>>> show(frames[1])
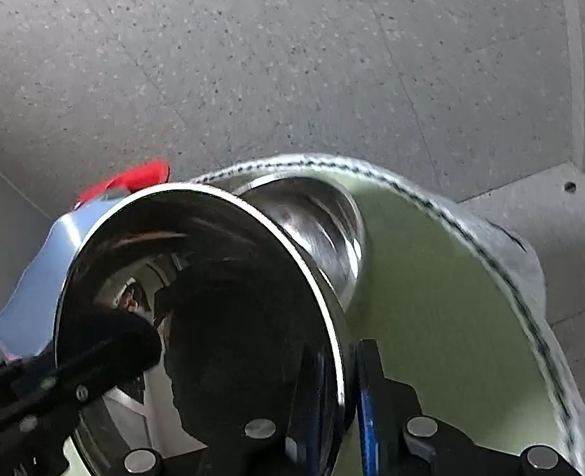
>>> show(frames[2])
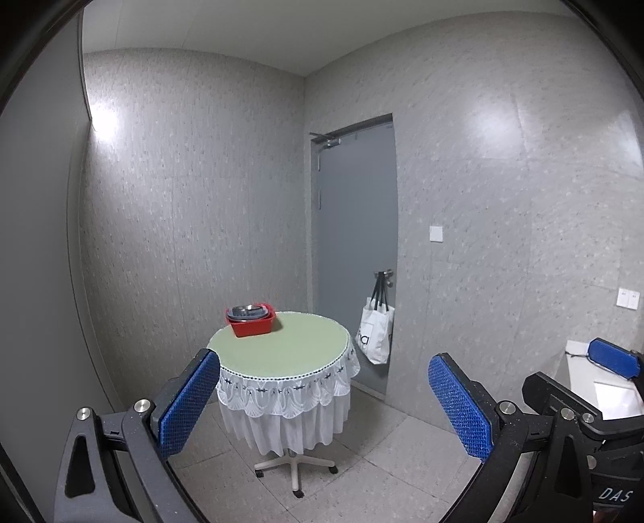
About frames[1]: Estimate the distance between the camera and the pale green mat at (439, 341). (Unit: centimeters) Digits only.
20.1
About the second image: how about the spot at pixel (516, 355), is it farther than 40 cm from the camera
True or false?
true
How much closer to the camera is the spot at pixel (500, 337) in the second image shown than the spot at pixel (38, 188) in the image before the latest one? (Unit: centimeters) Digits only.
28.5
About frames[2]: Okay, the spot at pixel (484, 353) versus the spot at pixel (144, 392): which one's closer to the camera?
spot at pixel (484, 353)
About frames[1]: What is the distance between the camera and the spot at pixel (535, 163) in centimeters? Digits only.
120.4
